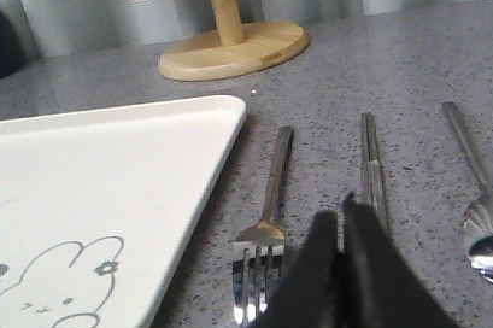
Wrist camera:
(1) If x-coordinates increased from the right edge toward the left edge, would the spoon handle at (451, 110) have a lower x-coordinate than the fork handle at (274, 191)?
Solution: yes
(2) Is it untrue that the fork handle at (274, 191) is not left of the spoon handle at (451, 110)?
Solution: yes
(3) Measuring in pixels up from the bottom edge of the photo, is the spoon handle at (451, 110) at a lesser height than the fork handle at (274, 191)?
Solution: no
